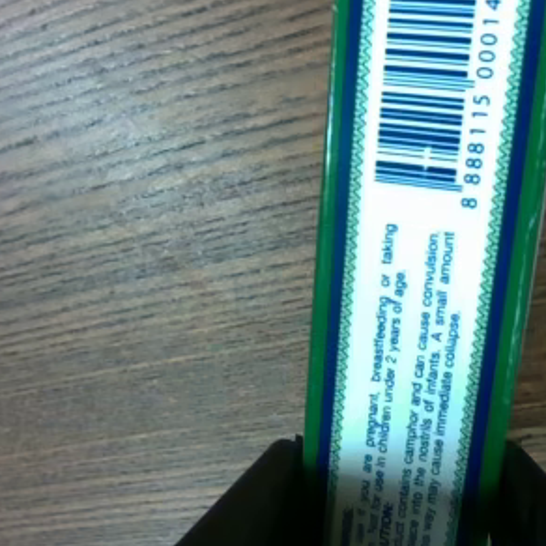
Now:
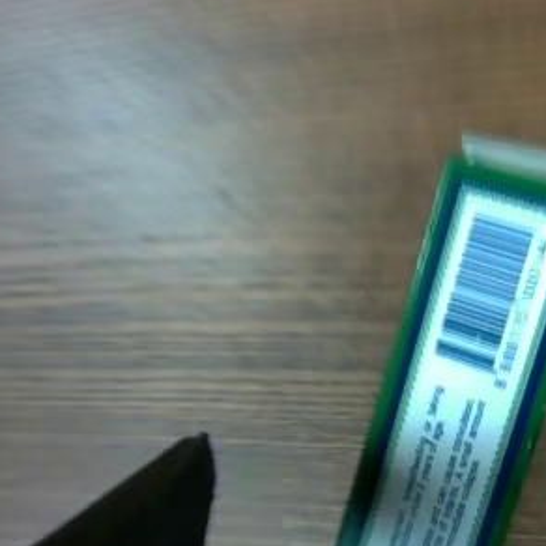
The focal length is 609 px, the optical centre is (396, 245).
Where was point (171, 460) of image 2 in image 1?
on the gripper
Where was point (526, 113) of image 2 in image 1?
out of view
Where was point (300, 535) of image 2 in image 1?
hidden
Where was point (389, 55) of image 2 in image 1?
out of view
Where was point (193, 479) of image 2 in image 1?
on the gripper
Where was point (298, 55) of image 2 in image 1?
out of view
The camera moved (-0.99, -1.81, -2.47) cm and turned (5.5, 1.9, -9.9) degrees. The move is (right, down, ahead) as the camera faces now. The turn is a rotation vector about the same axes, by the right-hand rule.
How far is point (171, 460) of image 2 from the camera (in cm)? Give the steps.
Match in image 1: it moves with the camera, so can't triangulate
Depth: about 8.2 cm
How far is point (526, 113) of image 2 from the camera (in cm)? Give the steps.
Match in image 1: out of view, so can't triangulate
Depth: about 12.2 cm
